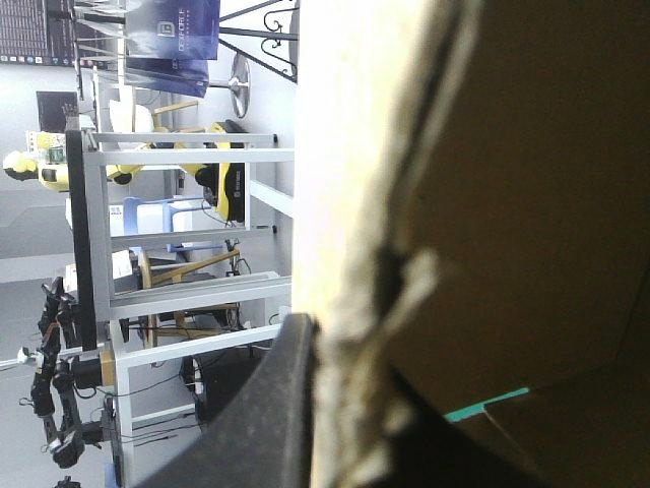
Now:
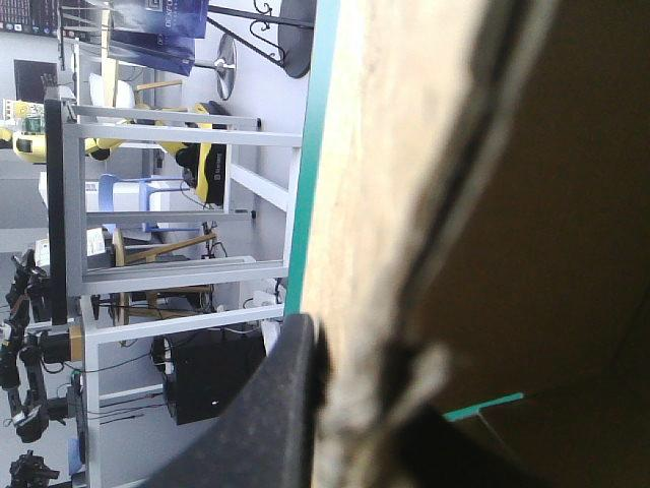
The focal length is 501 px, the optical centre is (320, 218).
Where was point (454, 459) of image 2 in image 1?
on the gripper
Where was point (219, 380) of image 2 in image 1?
hidden
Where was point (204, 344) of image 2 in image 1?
[233, 361]
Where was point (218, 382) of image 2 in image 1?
hidden
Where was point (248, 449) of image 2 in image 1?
on the gripper
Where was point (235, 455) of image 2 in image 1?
on the gripper
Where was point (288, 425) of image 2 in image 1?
on the gripper
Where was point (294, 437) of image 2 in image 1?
on the gripper
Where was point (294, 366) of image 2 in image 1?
on the gripper
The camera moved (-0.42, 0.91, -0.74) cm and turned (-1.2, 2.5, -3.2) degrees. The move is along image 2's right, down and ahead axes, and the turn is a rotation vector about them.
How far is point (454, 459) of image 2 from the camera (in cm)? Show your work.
Same point in image 1: it moves with the camera, so can't triangulate
Depth by eye ≈ 6.3 cm
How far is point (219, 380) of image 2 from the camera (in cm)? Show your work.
Same point in image 1: hidden, so can't triangulate
Depth by eye ≈ 256.0 cm
